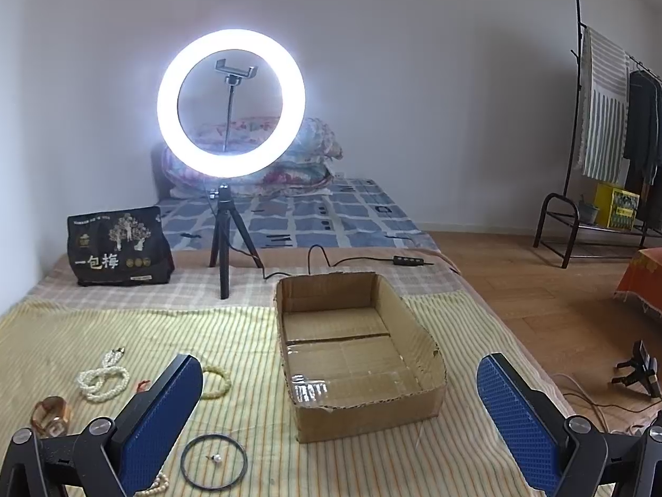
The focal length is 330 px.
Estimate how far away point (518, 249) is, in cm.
180.6
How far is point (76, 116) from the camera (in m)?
0.61
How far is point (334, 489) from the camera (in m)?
0.25
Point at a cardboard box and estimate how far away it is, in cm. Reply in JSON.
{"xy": [362, 367], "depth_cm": 41.5}
